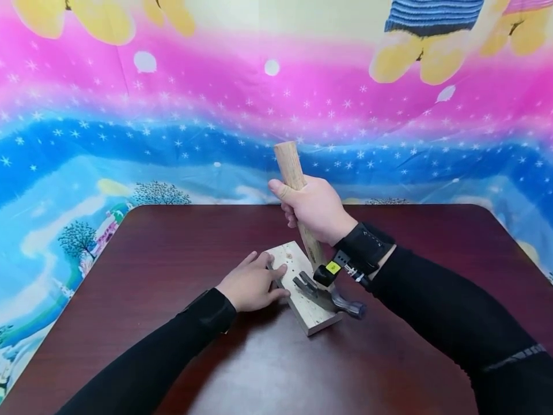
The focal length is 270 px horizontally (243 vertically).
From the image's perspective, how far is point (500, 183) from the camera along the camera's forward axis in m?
0.700

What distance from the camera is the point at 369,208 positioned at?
0.770 meters

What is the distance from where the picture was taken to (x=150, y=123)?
1.954 ft

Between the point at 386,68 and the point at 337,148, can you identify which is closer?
the point at 386,68

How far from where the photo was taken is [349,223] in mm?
358

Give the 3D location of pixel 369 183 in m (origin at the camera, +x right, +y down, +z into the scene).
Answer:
(0.238, -0.068, 0.681)

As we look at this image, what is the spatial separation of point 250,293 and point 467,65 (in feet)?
2.008

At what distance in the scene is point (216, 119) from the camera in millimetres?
599

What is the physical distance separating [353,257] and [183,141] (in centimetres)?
49.8

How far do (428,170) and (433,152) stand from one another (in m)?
0.052

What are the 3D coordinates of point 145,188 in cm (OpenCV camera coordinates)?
(-34.0, -5.6, 73.6)

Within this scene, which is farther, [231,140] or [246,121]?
[231,140]

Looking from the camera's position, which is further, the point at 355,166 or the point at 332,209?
the point at 355,166

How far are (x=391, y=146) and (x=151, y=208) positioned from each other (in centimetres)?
66.6

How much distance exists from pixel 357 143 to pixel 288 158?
1.001 feet

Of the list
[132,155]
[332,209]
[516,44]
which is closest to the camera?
[332,209]

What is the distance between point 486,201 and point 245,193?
69.6cm

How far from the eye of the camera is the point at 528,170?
621 millimetres

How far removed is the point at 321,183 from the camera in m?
0.386

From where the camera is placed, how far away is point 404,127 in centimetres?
59.5

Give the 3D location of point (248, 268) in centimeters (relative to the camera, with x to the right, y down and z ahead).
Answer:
(-4.9, 12.2, 49.6)

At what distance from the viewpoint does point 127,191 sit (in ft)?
2.462

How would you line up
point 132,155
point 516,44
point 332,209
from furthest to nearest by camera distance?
point 132,155 > point 516,44 > point 332,209
